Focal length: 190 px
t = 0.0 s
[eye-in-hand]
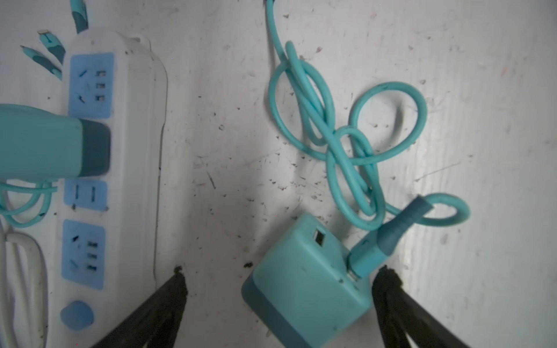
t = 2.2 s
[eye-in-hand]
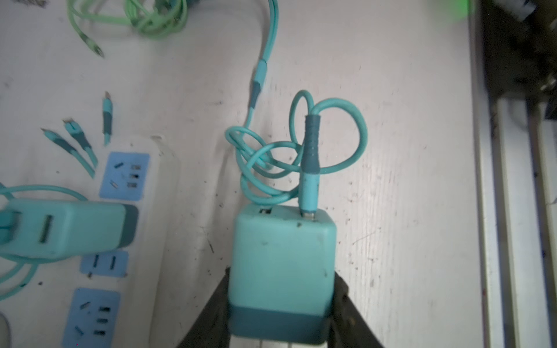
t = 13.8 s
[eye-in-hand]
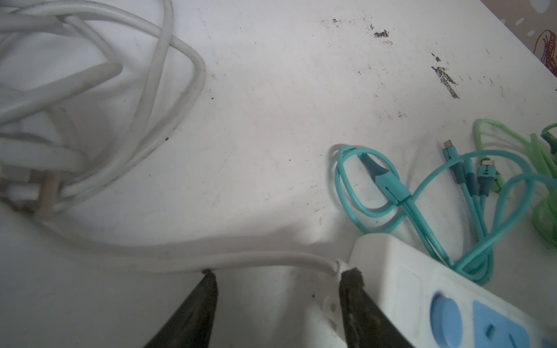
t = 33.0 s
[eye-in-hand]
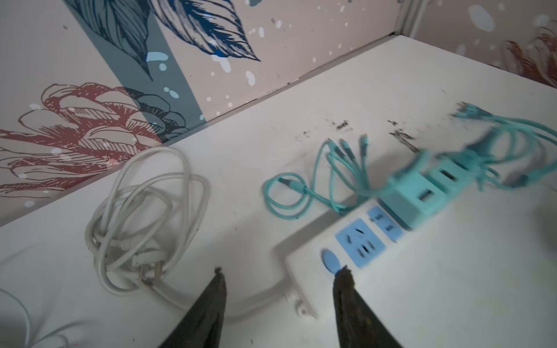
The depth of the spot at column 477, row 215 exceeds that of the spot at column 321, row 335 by 4.6 centimetres.
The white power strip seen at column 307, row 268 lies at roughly 18.0 centimetres from the camera.
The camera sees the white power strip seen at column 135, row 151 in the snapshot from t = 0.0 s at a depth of 11.3 centimetres.
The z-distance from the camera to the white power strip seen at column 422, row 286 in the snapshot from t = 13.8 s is 9.3 centimetres.
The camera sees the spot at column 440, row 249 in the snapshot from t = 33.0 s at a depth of 20.3 centimetres.
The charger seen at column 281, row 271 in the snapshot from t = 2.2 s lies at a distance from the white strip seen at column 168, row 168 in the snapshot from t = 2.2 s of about 12.9 centimetres.
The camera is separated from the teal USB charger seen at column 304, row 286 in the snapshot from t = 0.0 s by 8.0 centimetres.
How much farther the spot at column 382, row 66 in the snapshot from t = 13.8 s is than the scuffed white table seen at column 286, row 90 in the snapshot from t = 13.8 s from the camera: 4.9 centimetres.
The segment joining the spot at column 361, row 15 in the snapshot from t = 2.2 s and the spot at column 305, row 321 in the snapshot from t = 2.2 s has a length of 24.7 centimetres.
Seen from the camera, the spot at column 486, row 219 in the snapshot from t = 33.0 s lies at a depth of 21.5 centimetres.
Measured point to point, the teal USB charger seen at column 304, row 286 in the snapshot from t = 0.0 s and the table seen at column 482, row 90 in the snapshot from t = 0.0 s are 11.6 centimetres apart.
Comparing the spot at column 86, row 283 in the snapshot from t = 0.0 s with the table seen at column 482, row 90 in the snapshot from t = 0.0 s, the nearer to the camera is the table seen at column 482, row 90 in the snapshot from t = 0.0 s.
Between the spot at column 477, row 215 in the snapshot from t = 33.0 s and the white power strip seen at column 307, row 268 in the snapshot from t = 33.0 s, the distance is 20.4 centimetres.
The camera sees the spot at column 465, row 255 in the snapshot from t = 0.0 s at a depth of 9.2 centimetres.
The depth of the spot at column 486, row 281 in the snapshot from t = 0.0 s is 9.1 centimetres.
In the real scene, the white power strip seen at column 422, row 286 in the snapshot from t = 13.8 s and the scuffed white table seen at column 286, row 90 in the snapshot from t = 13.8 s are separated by 14.5 centimetres, point to point.
